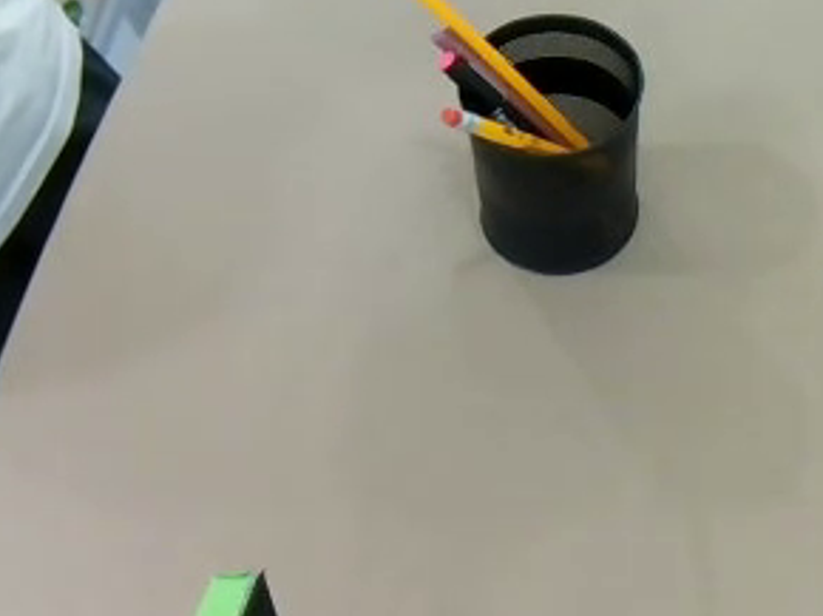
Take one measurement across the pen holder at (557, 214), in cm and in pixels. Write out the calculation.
True span: about 12.6 cm
Edge pixels: (550, 274), (561, 15)
Span in the image = sqrt((561 - 550)^2 + (274 - 15)^2) = 259 px
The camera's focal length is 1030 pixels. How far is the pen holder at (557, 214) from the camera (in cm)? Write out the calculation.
Distance = focal length * true span / span in the image = 1030 * 12.6 / 259 = 50.1 cm
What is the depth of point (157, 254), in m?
0.535
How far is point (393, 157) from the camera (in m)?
0.559
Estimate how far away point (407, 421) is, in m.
0.481
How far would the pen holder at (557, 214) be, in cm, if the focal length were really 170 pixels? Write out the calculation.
Distance = focal length * true span / span in the image = 170 * 12.6 / 259 = 8.3 cm
